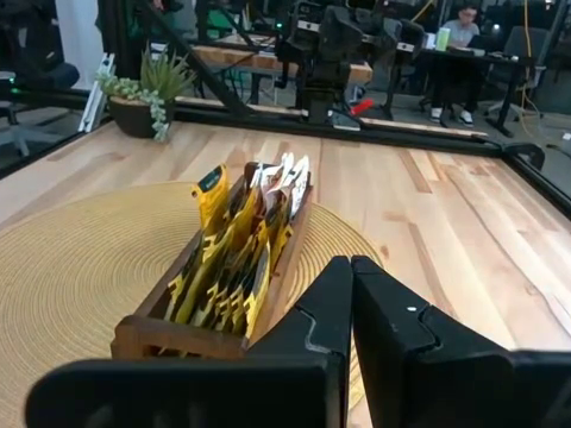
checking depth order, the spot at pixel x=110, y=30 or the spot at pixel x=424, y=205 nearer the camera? The spot at pixel x=424, y=205.
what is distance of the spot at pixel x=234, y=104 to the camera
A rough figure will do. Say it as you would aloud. Seventy-three centimetres.
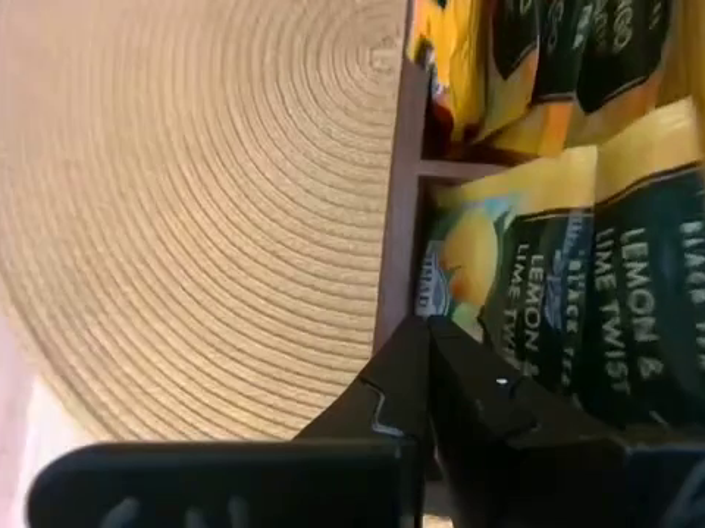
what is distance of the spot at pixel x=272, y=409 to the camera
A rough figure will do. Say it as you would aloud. Eighteen centimetres.
